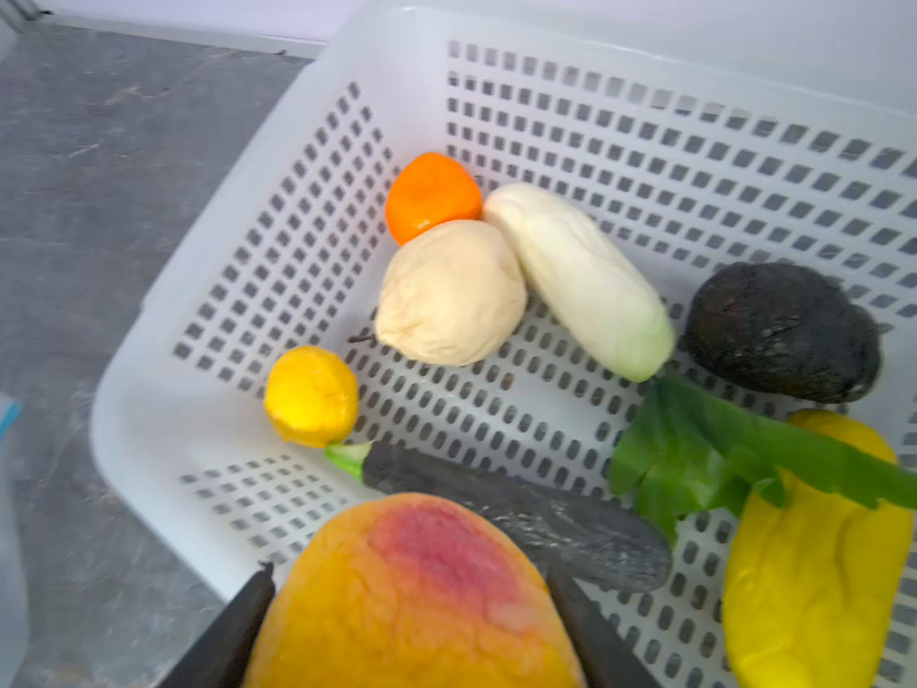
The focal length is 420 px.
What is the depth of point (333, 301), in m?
0.264
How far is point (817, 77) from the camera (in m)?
0.157
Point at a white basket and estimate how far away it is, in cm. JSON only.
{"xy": [166, 412], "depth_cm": 19.3}
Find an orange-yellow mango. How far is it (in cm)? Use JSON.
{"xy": [410, 642], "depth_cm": 5.8}
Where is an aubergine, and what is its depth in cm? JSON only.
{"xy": [513, 514], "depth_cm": 19.5}
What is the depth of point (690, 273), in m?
0.235
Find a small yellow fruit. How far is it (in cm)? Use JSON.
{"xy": [311, 395], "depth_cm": 21.5}
